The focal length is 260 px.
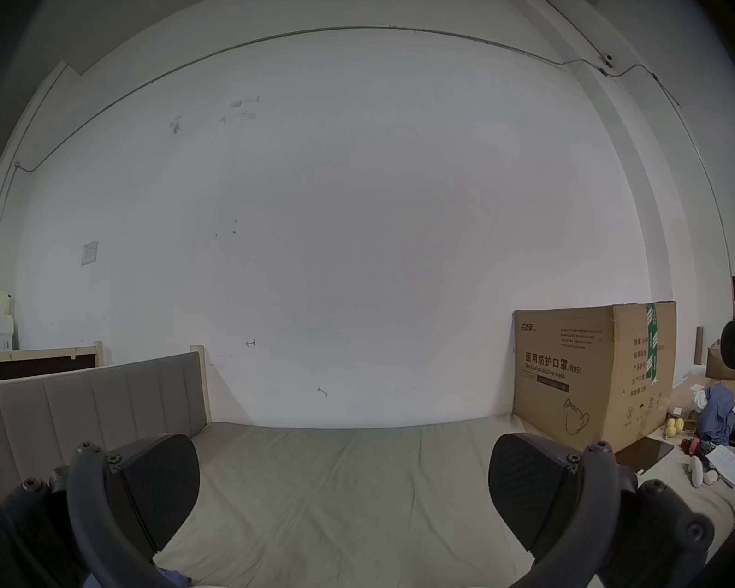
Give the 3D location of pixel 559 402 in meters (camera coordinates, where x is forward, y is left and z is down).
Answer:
(0.759, -0.730, 0.390)

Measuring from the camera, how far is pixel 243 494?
1.685 feet

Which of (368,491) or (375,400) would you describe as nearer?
(368,491)

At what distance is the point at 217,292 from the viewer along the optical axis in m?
1.11

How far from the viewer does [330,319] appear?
1.12 metres

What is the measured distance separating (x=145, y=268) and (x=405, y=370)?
1.50 meters

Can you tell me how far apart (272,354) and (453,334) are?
2.677 ft

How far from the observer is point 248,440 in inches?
34.23

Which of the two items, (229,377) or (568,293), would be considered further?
(568,293)

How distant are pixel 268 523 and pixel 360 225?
1145 millimetres

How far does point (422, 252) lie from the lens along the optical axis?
1.16 m

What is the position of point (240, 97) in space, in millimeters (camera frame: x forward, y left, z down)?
(1234, 775, -1287)

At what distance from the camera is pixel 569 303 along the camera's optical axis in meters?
1.17

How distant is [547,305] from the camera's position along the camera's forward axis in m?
1.16

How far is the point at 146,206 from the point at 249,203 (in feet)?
2.45

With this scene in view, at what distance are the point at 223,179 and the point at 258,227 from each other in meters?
0.39

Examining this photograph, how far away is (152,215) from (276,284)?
37.26 inches

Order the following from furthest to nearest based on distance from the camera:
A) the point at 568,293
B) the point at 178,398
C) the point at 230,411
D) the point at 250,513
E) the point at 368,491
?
the point at 568,293 → the point at 230,411 → the point at 178,398 → the point at 368,491 → the point at 250,513

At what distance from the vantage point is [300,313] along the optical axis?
111.8cm

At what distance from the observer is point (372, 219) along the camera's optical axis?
1169 mm

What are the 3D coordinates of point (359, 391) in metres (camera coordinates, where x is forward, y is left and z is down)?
(1.092, 0.031, 0.428)

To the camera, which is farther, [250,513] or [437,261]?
[437,261]

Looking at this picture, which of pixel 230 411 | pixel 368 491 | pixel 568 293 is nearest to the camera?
pixel 368 491
